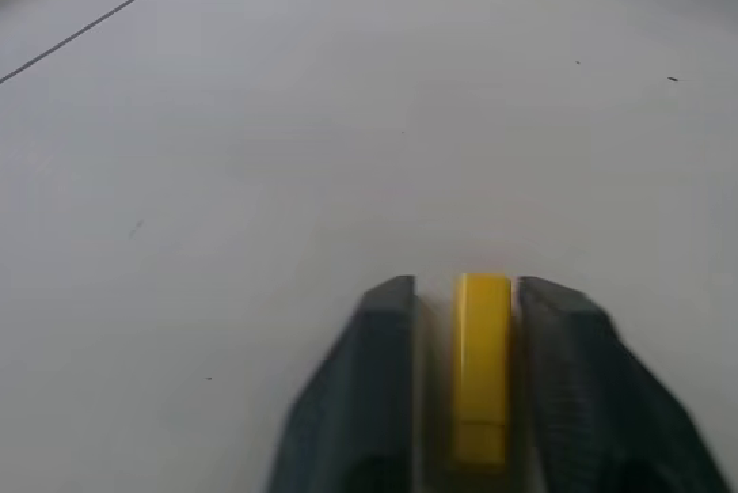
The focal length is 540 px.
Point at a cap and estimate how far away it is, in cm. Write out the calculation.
Pixel: (482, 367)
Opposite edges: (479, 470), (484, 273)
Apparent size = √((484 − 479)² + (470 − 273)²) = 197 px
Real size ≈ 3.3 cm
Distance from the camera = focal length × real size ÷ apparent size = 540 × 3.3 ÷ 197 = 9.0 cm
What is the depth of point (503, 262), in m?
0.106
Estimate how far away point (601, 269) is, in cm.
10.6
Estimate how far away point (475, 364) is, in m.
0.088
